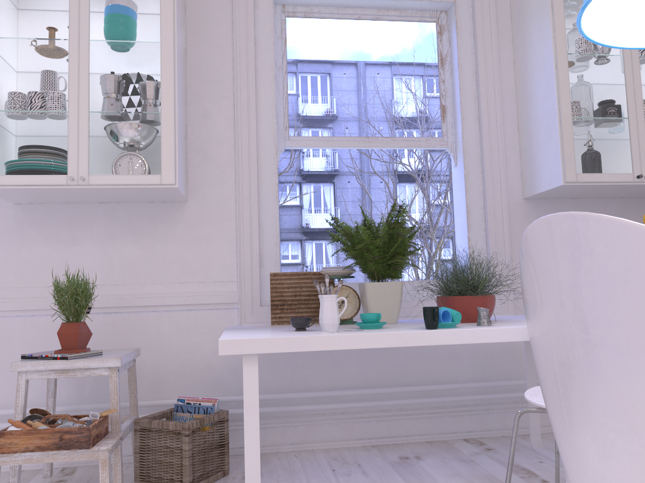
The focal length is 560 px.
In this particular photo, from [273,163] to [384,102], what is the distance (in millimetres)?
751

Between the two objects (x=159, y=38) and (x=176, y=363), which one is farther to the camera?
(x=176, y=363)

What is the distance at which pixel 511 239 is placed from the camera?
9.92 feet

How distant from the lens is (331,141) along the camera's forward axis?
3.08m

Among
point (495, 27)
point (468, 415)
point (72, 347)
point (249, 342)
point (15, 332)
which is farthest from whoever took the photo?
point (495, 27)

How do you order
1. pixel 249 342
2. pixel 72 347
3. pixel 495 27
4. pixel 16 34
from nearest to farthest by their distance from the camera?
pixel 249 342
pixel 72 347
pixel 16 34
pixel 495 27

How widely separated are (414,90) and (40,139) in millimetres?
1956

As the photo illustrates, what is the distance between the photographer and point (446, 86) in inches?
126

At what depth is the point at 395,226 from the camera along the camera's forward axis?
2255 mm

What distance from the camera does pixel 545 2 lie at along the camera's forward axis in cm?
280

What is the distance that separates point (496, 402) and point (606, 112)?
1.56m

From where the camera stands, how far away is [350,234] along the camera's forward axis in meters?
2.27

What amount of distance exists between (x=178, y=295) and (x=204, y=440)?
762 mm

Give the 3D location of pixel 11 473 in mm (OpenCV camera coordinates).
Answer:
(-1144, 854, 2055)

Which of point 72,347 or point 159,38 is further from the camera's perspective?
point 159,38

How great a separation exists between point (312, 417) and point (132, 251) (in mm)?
1213

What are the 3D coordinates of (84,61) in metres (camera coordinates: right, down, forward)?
(-1.03, -0.78, 2.41)

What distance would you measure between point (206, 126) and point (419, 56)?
1.29 metres

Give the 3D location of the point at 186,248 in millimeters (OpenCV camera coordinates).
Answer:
(-680, 36, 2787)

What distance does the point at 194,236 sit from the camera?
2799 millimetres

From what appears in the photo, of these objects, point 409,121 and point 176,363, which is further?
point 409,121

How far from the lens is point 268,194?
2.91 meters

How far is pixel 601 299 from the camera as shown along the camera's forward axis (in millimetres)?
597
